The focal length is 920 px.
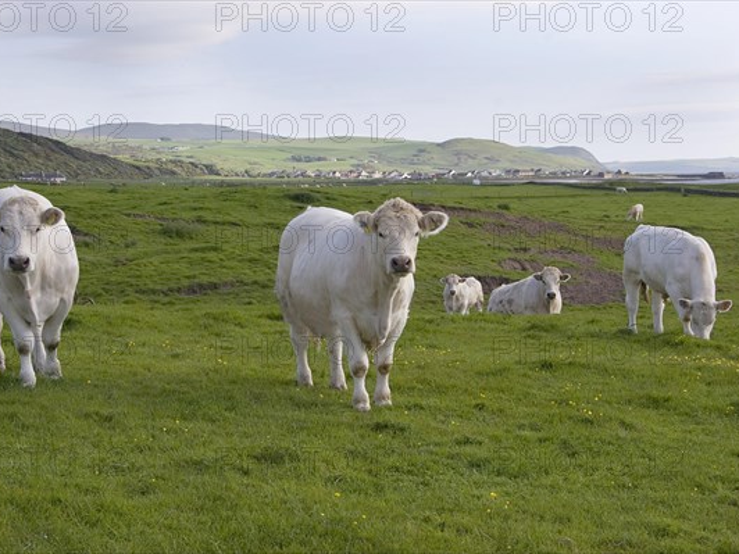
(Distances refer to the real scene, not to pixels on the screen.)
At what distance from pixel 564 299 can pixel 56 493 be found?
78.5ft

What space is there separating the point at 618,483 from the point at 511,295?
18.4 metres

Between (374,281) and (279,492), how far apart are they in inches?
166

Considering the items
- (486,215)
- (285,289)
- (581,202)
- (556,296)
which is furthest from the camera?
(581,202)

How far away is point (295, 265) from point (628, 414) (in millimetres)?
5316

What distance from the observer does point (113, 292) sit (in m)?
27.5

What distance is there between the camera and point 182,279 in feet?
94.8

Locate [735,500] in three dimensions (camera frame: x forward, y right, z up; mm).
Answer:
(9702, 3828, -2339)

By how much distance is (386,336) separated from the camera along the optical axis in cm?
1265

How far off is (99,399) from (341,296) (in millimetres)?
3538

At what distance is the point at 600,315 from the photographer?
87.4 ft

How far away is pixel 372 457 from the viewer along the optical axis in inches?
400

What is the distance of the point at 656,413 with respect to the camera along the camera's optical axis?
44.1 ft

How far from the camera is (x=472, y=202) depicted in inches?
2087

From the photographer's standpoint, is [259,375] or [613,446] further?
[259,375]

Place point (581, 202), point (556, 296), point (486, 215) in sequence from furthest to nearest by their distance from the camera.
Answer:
point (581, 202), point (486, 215), point (556, 296)

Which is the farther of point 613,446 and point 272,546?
point 613,446

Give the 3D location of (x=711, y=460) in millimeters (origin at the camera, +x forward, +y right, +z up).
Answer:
(11083, 4092, -2192)

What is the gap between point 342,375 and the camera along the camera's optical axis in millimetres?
13799

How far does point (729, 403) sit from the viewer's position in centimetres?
1401

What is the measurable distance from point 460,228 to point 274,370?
26.8 m

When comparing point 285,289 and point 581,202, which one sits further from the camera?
point 581,202

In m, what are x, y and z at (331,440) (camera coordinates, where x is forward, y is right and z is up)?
(10.67, -0.44, -1.90)
